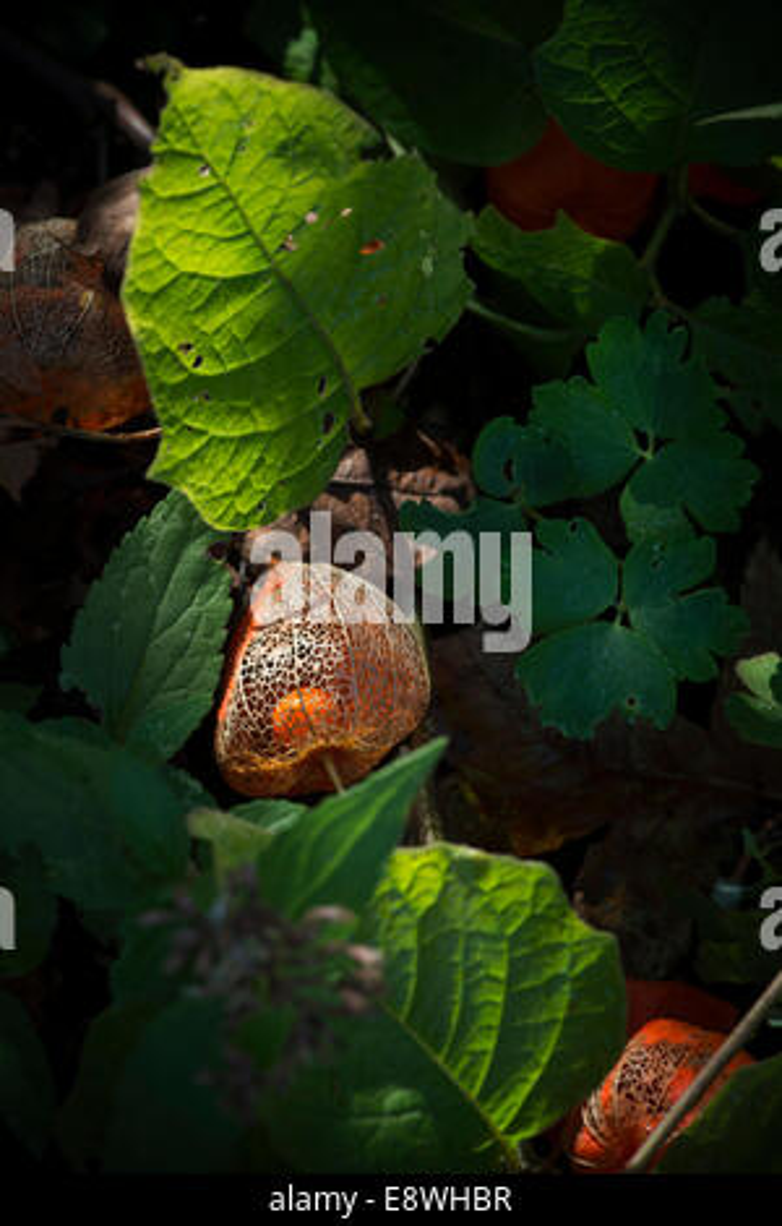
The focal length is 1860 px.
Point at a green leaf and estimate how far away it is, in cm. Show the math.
Pixel: (280, 288)
Edge pixels: (248, 523), (301, 89)
Size in the image = sqrt((301 - 248)^2 + (523 - 89)^2) = 437 px
Physical size ≈ 8.8 cm
Distance from the camera = focal length * physical size / size in the image = 1860 * 8.8 / 437 = 37.5 cm
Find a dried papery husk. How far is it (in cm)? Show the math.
Pixel: (316, 684)
Edge pixels: (259, 794), (368, 583)
Size in the image = sqrt((368 - 259)^2 + (794 - 583)^2) = 237 px
Physical size ≈ 4.9 cm
Distance from the camera = focal length * physical size / size in the image = 1860 * 4.9 / 237 = 38.5 cm
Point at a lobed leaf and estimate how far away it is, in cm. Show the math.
Pixel: (465, 1021)
Edge pixels: (358, 1167), (559, 885)
Size in the image = sqrt((559 - 358)^2 + (1167 - 885)^2) = 346 px
Physical size ≈ 6.4 cm
Distance from the camera = focal length * physical size / size in the image = 1860 * 6.4 / 346 = 34.4 cm
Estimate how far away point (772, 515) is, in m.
0.450
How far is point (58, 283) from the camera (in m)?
0.398
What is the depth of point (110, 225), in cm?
41.5
